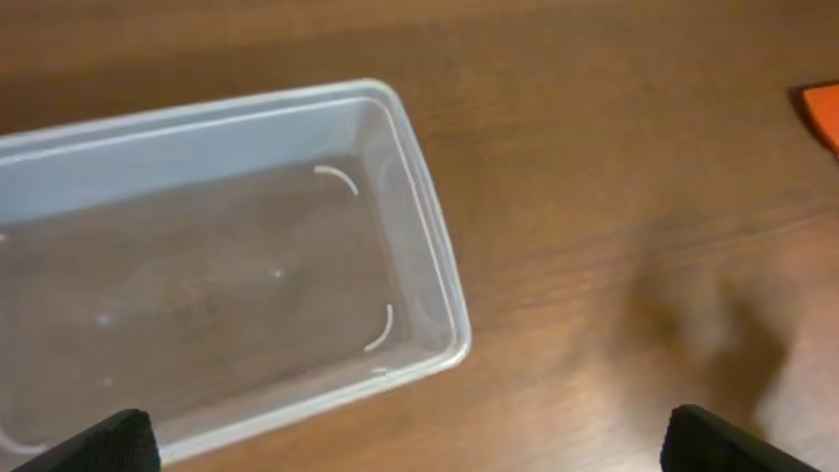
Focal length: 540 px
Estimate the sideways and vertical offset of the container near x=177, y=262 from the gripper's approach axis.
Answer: left by 17.0 cm, then down by 10.8 cm
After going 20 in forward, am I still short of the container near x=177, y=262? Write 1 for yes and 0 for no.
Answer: 0
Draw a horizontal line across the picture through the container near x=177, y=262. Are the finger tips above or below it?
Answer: below
